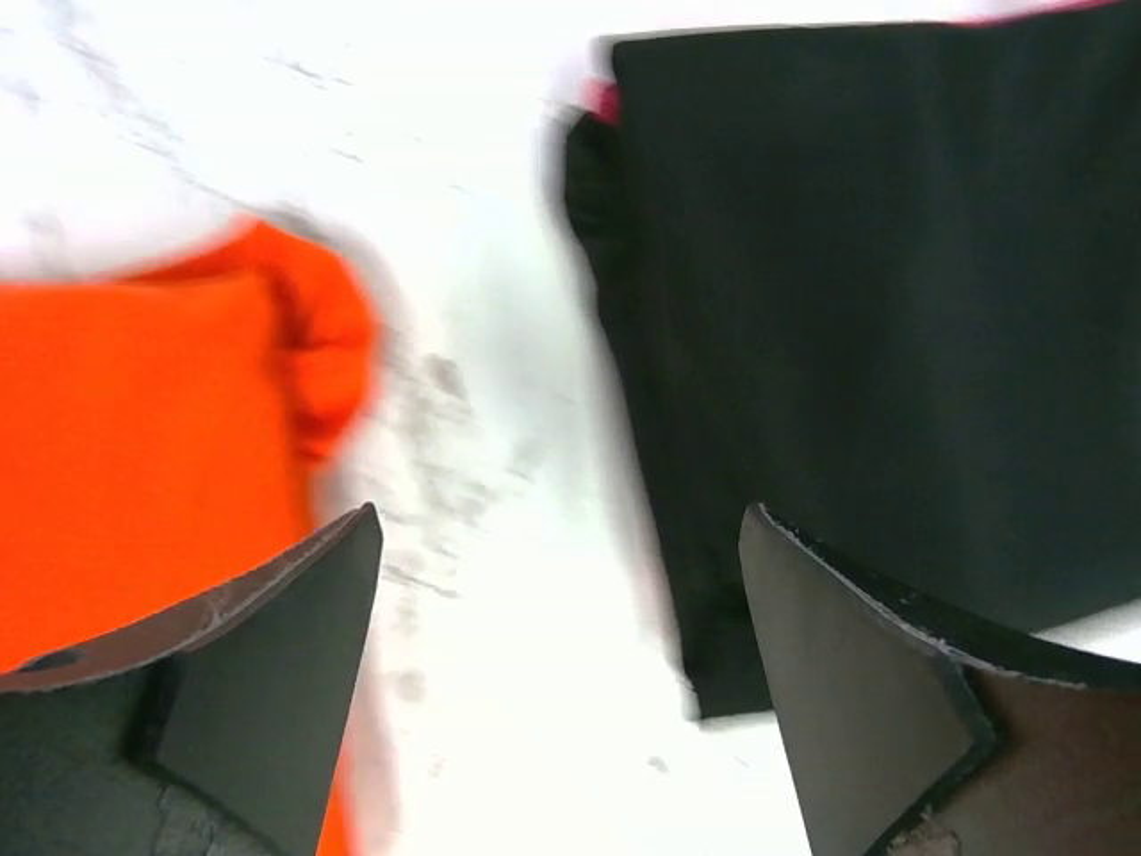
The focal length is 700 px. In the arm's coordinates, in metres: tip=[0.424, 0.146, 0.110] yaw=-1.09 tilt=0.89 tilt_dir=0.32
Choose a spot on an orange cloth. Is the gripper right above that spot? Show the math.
Orange cloth: at (180, 393)
Where the gripper would land: (507, 492)
Error right in the image ≈ -0.093 m
Error up in the image ≈ 0.032 m
Image right, in the arm's axes = (cos(yaw), sin(yaw)) = (cos(-1.09), sin(-1.09)) = (0.462, -0.887)
Image up, in the arm's axes = (-sin(yaw), cos(yaw)) = (0.887, 0.462)
Move = error right · image right + error up · image up = -0.093 · (0.462, -0.887) + 0.032 · (0.887, 0.462) = (-0.015, 0.097) m
Target = tip + move = (0.424, 0.146) + (-0.015, 0.097) = (0.409, 0.243) m
Distance to move = √((-0.015)² + 0.097²) = 0.098 m
Lined up (within 0.02 m)? 0.098 ≥ 0.02, so no
